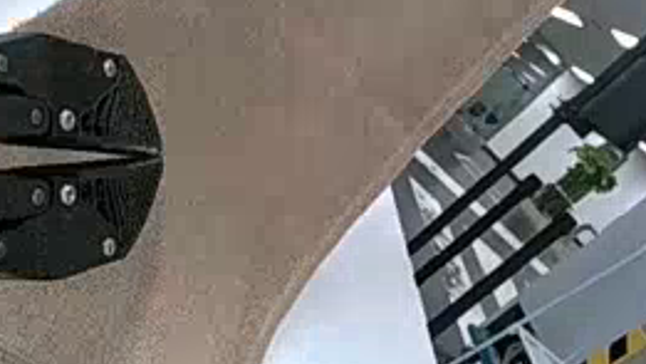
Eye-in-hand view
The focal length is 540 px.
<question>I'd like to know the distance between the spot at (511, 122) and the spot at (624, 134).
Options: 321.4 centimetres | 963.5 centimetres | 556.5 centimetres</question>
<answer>963.5 centimetres</answer>
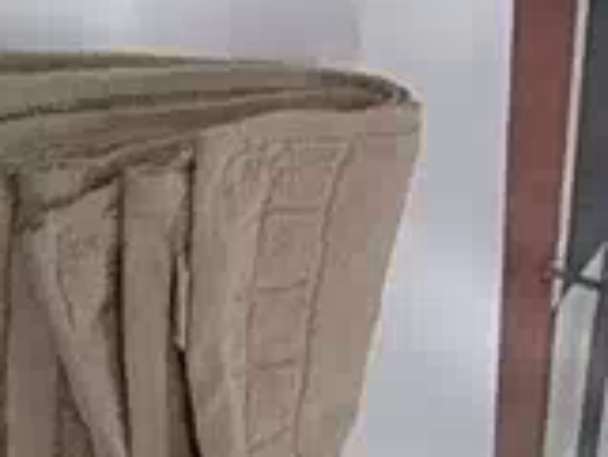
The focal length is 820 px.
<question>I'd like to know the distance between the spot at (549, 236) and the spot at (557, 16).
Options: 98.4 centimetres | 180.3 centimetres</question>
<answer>98.4 centimetres</answer>
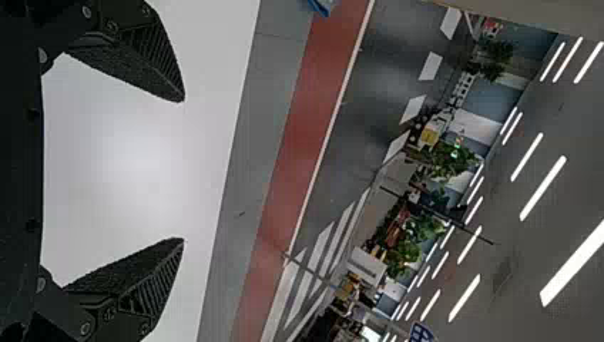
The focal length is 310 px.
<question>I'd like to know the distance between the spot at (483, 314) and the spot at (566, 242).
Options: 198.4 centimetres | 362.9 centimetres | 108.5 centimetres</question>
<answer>198.4 centimetres</answer>
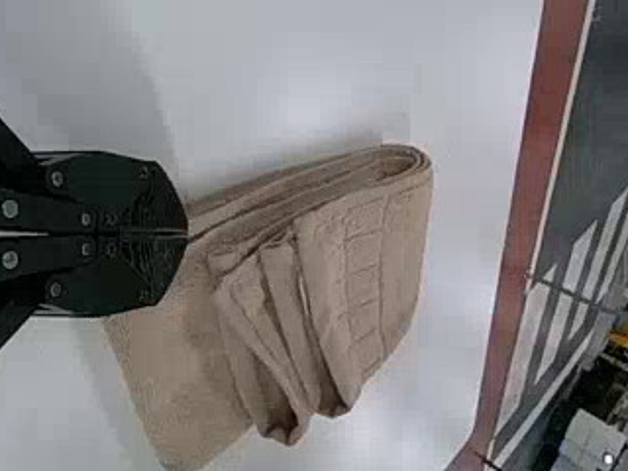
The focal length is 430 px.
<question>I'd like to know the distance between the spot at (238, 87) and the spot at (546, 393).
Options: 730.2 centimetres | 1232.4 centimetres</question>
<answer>730.2 centimetres</answer>
